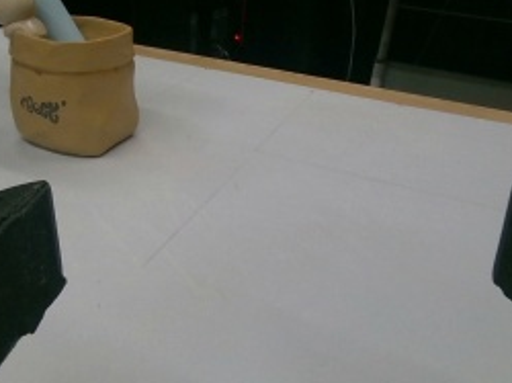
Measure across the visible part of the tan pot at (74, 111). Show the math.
True size ≈ 7.7 cm
Edge pixels: (11, 86), (132, 86)
Apparent size = 132 - 11 = 121 px
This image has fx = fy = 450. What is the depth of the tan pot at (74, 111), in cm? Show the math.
Depth = focal length * true size / apparent size = 450 * 7.7 / 121 = 28.6 cm
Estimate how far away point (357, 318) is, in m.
0.187
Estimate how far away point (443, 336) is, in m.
0.180
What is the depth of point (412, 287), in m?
0.204
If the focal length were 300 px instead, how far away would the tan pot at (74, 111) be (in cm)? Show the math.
Depth = focal length * true size / apparent size = 300 * 7.7 / 121 = 19.1 cm
